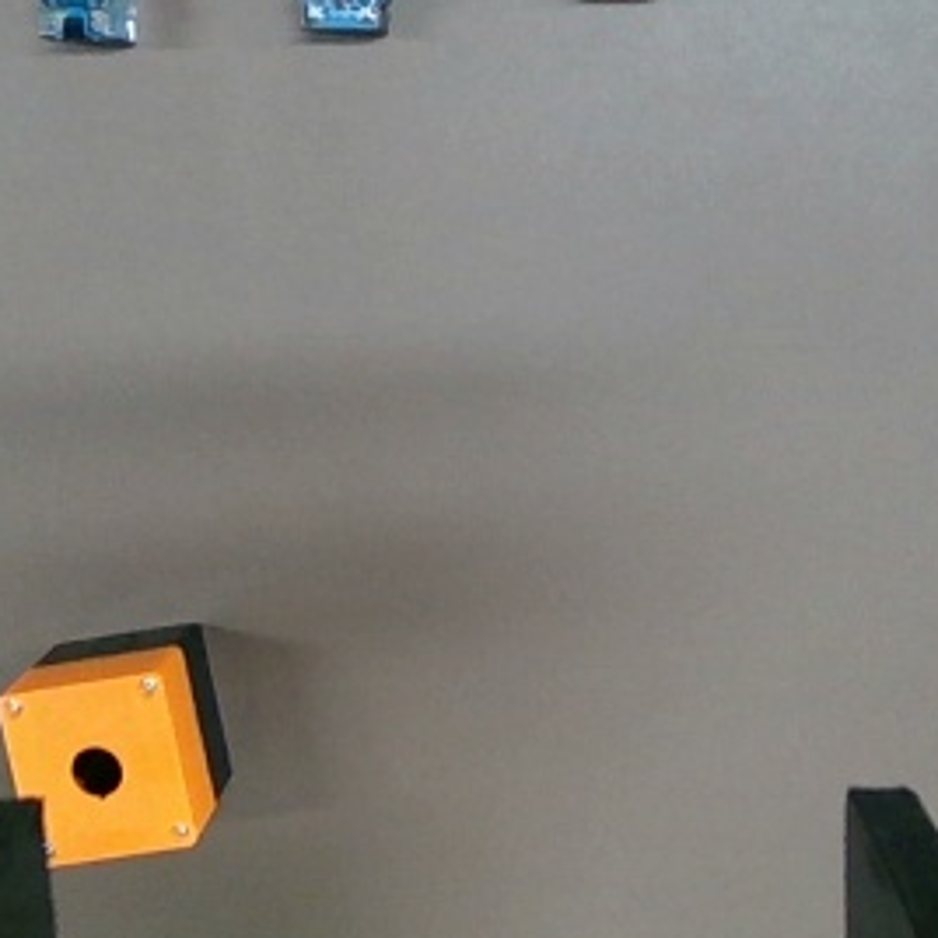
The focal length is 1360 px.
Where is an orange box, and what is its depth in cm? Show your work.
Pixel: (113, 729)
Edges: (12, 769), (221, 726)
Size in the image = sqrt((221 - 12)^2 + (769 - 726)^2) = 213 px
Actual size: about 8.9 cm
Distance = focal length * actual size / size in the image = 1360 * 8.9 / 213 = 56.8 cm
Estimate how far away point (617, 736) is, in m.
0.627
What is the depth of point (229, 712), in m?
0.629
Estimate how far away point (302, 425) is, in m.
0.611
